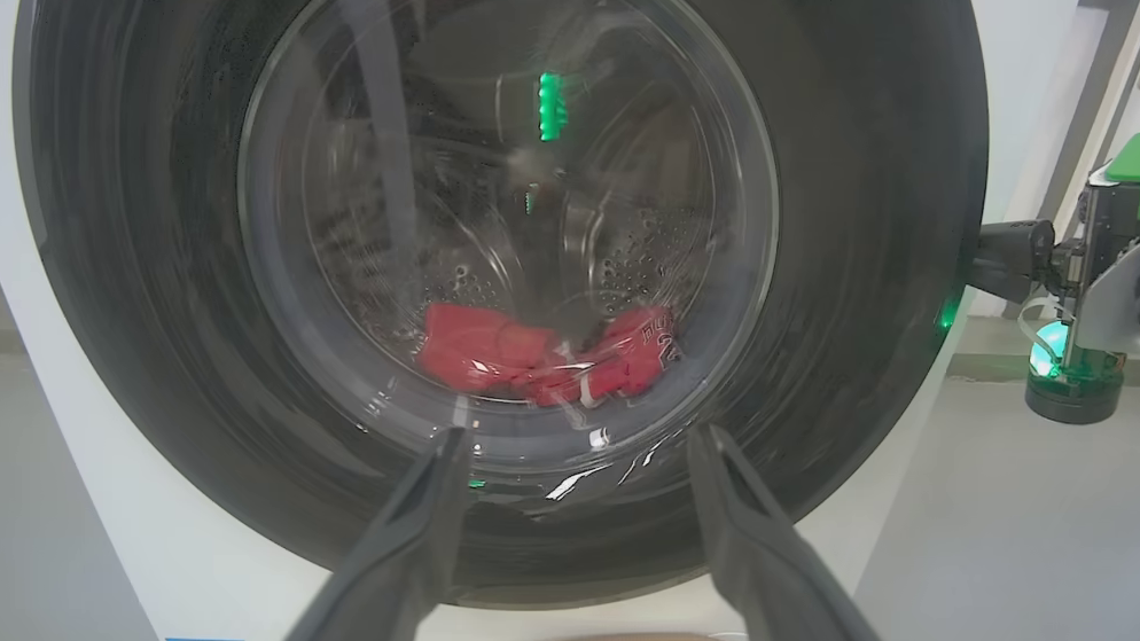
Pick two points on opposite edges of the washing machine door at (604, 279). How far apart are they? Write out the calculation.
Actual size ≈ 47.6 cm
Edges: (49, 279), (957, 279)
Size in pixels = 957 - 49 = 908 px
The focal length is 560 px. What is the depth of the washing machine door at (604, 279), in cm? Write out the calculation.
Distance = focal length · actual size / size in pixels = 560 · 47.6 / 908 = 29.4 cm
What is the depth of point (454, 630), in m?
0.471
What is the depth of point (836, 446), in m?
0.344
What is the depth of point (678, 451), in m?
0.376
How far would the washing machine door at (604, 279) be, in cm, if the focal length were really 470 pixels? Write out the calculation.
Distance = focal length · actual size / size in pixels = 470 · 47.6 / 908 = 24.6 cm
